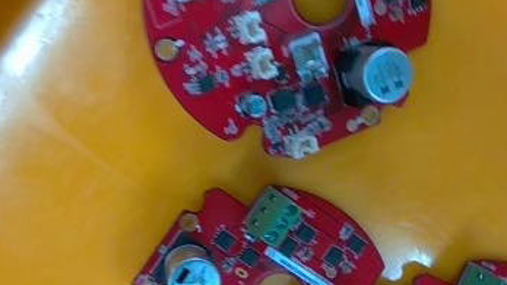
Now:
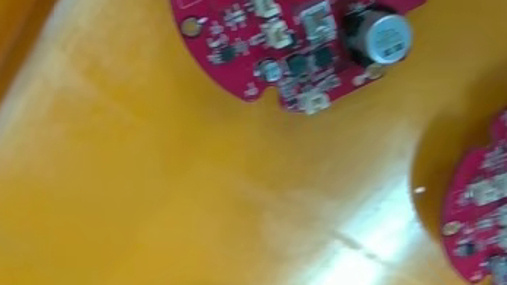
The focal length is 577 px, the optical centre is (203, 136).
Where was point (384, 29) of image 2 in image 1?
[383, 63]
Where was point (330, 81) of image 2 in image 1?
[320, 123]
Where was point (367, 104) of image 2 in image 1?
[360, 156]
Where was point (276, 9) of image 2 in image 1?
[263, 35]
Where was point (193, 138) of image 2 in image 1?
[163, 184]
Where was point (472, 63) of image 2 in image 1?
[475, 116]
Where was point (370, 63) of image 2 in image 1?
[366, 103]
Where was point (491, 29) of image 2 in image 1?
[495, 79]
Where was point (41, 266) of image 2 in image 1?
out of view
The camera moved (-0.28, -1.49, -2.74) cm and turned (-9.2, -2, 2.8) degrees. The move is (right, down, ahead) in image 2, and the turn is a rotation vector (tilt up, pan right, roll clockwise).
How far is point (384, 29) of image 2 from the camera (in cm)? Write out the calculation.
In image 1: (383, 63)
Lens distortion: small
Corrected for the turn = (383, 63) rotated by (9.2, 2, -2.8) degrees = (406, -45)
Parallax in y = -45 - 29 = -74 px
Pixels from centre = -45 - 136 = -181 px
Depth = (focal length * move down - pixels from centre * move ahead) / parallax = (577 * (-1.49) - (-181) * (-2.74)) / (-74) = (-859.73 - 495.94) / (-74) = -1355.67 / (-74) = 18.3 cm
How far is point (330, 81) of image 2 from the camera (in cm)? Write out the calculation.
In image 1: (320, 123)
Lens distortion: small
Corrected for the turn = (320, 123) rotated by (9.2, 2, -2.8) degrees = (340, 22)
Parallax in y = 22 - 81 = -59 px
Pixels from centre = 22 - 136 = -114 px
Depth = (focal length * move down - pixels from centre * move ahead) / parallax = (577 * (-1.49) - (-114) * (-2.74)) / (-59) = (-859.73 - 312.36) / (-59) = -1172.09 / (-59) = 19.9 cm
